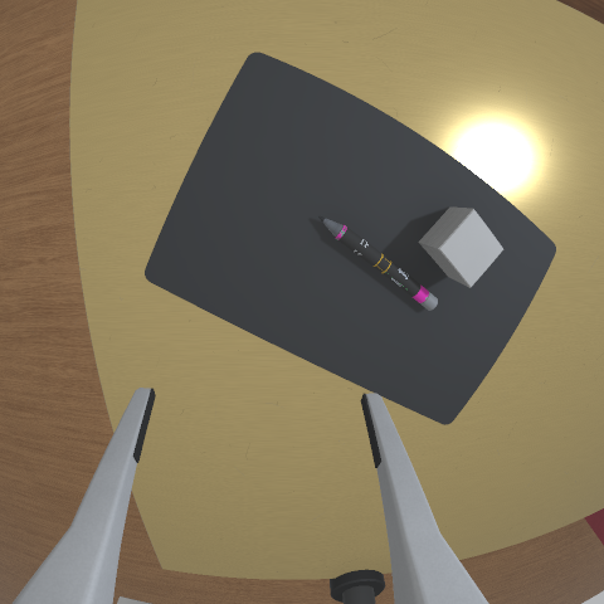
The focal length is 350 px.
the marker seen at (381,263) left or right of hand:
right
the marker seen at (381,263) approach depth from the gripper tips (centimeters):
16.7
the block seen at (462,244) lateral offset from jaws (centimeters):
right: 15.8
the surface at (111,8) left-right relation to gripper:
left
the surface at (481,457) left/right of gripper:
right
